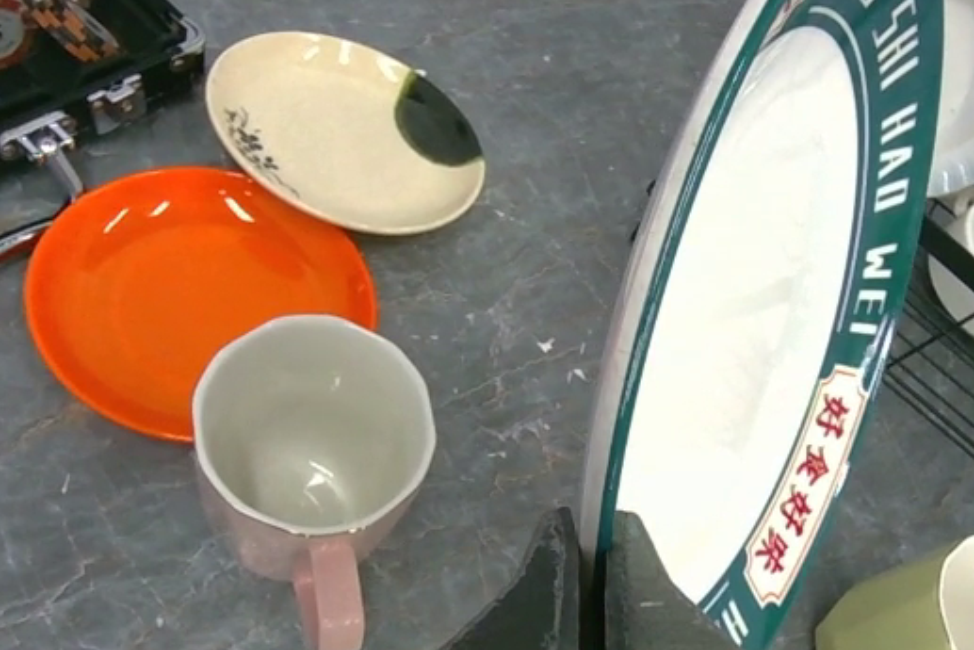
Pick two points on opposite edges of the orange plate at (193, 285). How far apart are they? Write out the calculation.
True size ~ 13.9 cm
Opposite edges: (51, 370), (307, 214)
Size in the image = sqrt((307 - 51)**2 + (370 - 214)**2) = 300 px
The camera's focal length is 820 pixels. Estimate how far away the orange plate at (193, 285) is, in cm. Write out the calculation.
Depth = focal length * true size / size in the image = 820 * 13.9 / 300 = 38.0 cm
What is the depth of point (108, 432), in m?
0.36
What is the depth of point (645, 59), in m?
0.61
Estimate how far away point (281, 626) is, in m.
0.36
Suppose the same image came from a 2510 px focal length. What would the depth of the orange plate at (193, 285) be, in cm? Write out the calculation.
Depth = focal length * true size / size in the image = 2510 * 13.9 / 300 = 116.3 cm
